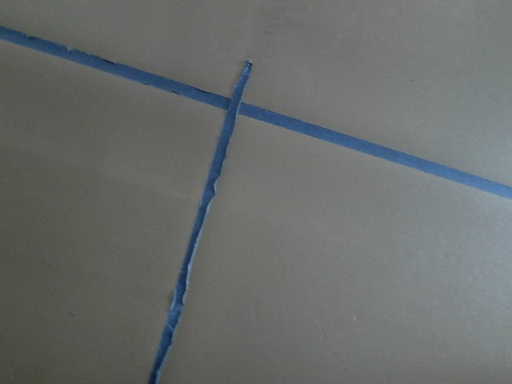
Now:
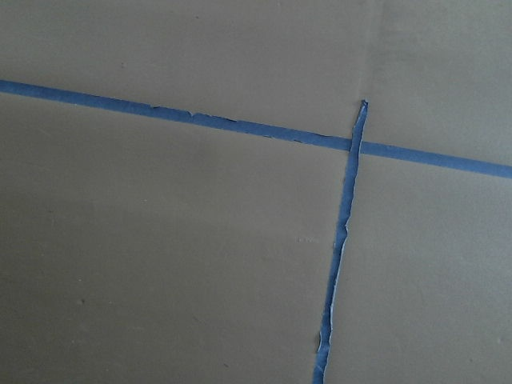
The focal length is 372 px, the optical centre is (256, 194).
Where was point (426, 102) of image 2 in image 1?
[311, 72]
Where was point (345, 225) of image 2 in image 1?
[213, 184]
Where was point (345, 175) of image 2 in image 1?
[220, 134]
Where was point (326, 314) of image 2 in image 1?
[183, 272]
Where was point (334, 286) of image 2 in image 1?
[195, 245]
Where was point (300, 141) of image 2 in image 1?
[178, 93]
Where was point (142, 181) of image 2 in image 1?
[6, 112]
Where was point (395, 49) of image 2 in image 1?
[286, 15]
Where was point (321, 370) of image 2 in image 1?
[171, 329]
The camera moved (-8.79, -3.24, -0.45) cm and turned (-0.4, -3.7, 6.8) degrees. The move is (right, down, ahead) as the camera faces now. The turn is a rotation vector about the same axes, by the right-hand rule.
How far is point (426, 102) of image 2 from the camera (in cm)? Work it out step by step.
Match in image 1: (311, 72)
Lens distortion: small
With the camera's turn undone = (311, 72) rotated by (0.4, 3.7, -6.8) degrees = (321, 61)
Disparity in x = 321 - 426 = -105 px
Pixels from centre = 321 - 256 = 65 px
Depth = (focal length × move right - pixels from centre × move ahead) / disparity = (372 × (-8.79) - 65 × (-0.45)) / (-105) = (-3269.88 - (-29.25)) / (-105) = -3240.63 / (-105) = 30.9 cm
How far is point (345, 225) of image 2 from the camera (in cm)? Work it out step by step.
Match in image 1: (213, 184)
Lens distortion: small
With the camera's turn undone = (213, 184) rotated by (0.4, 3.7, -6.8) degrees = (236, 185)
Disparity in x = 236 - 345 = -109 px
Pixels from centre = 236 - 256 = -20 px
Depth = (focal length × move right - pixels from centre × move ahead) / disparity = (372 × (-8.79) - (-20) × (-0.45)) / (-109) = (-3269.88 - 9) / (-109) = -3278.88 / (-109) = 30.1 cm
